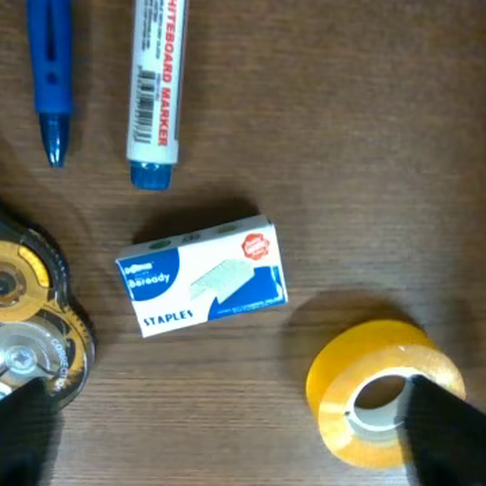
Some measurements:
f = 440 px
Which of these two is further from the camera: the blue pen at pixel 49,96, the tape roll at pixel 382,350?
tape roll
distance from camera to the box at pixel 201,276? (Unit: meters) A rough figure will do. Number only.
0.14
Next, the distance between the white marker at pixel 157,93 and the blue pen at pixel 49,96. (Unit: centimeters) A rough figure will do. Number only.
3
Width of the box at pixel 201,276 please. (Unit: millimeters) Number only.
30
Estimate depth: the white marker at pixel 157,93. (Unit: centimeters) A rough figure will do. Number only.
13
